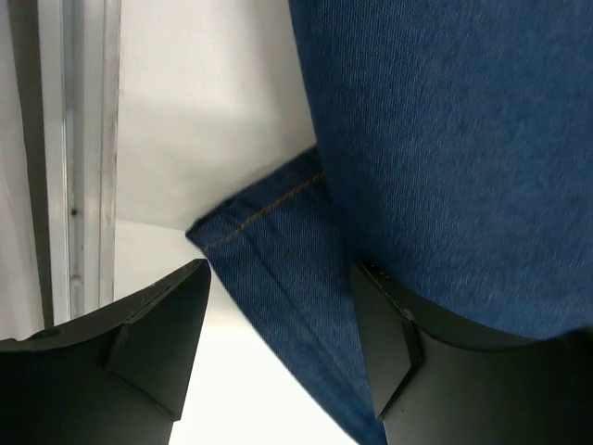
From the fingertips, how far forward (along the gripper axis) is the denim located at column 451, row 106? Give it in m.
0.02 meters.
Right or left: which way to slide the gripper toward the denim located at column 451, row 106?
Right.
